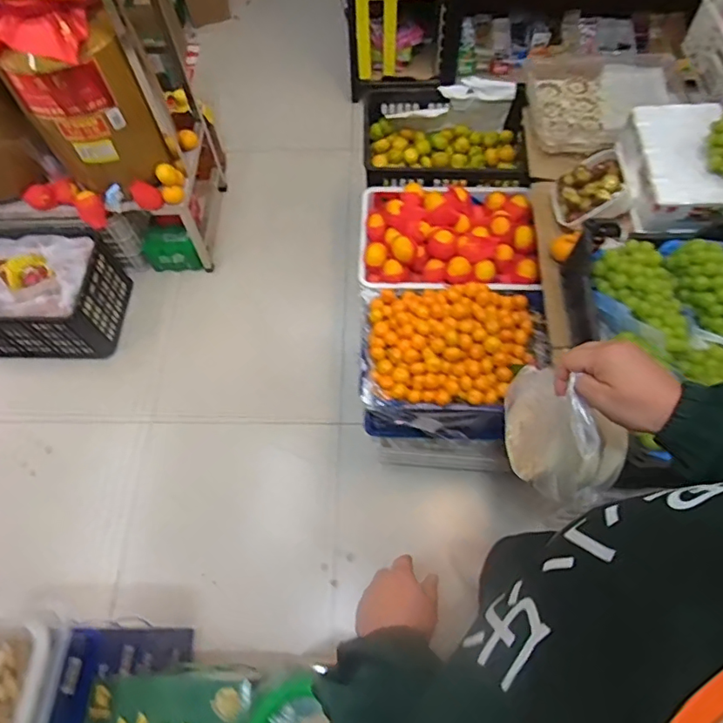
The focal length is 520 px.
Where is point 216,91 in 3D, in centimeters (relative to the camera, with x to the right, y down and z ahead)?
(-69.8, -130.2, 249.7)

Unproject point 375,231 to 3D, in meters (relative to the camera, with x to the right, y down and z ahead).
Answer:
(0.036, -0.343, 1.365)

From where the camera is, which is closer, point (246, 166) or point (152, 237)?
point (152, 237)

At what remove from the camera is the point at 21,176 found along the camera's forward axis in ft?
5.143

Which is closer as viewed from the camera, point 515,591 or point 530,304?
point 515,591

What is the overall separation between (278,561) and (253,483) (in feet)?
0.741

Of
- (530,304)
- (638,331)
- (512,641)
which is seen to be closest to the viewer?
(512,641)

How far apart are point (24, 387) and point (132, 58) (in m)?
1.041

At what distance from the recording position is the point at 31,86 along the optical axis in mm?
1246

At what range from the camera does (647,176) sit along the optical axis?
1100mm

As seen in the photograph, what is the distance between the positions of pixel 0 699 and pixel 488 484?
116.2 centimetres

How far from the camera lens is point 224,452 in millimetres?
1522

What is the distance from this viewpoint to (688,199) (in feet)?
3.505

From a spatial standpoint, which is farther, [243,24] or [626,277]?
[243,24]

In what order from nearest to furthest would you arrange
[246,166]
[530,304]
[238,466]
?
[530,304] → [238,466] → [246,166]

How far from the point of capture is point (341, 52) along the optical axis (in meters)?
2.439

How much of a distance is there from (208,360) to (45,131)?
78.6cm

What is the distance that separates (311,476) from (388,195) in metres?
0.838

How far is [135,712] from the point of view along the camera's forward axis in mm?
848

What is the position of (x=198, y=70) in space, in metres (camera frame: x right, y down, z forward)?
(-0.765, -1.365, 2.430)

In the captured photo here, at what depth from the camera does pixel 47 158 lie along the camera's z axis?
154.7 centimetres

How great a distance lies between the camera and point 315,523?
1.472 metres

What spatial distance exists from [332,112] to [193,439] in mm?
1596
